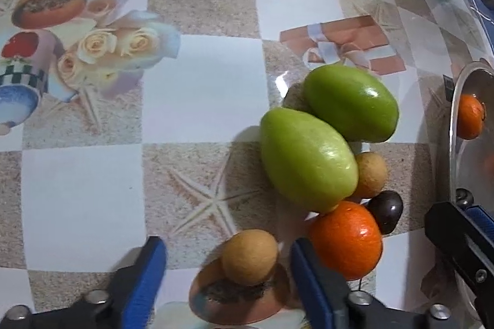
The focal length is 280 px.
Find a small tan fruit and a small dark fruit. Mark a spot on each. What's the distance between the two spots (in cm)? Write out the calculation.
Small tan fruit: pixel (250, 251), depth ≈ 11.6 cm
Small dark fruit: pixel (386, 208), depth ≈ 13.4 cm
Offset in the image plane ≈ 7.7 cm
Depth offset = 13.4 - 11.6 = 1.8 cm
Total distance = √(offset in the image plane² + depth offset²) = √(7.7² + 1.8²) = 7.9 cm
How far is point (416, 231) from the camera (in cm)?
16.4
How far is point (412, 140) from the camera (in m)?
0.171
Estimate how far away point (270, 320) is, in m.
0.136
